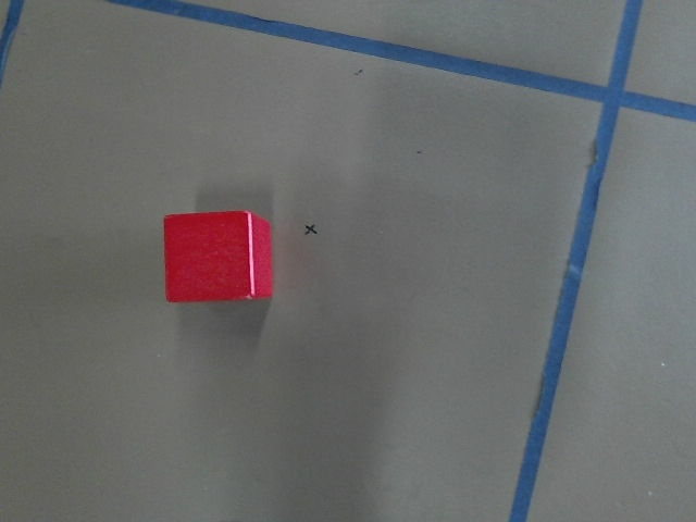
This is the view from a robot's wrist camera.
**Question:** The spot at pixel 574,46 is how far from the camera? (in cm)
**Answer:** 31.6

**Question:** Report the depth value at the spot at pixel 256,59. (in cm)
**Answer:** 33.0

**Question:** Range to the spot at pixel 53,332? (in cm)
**Answer:** 33.3

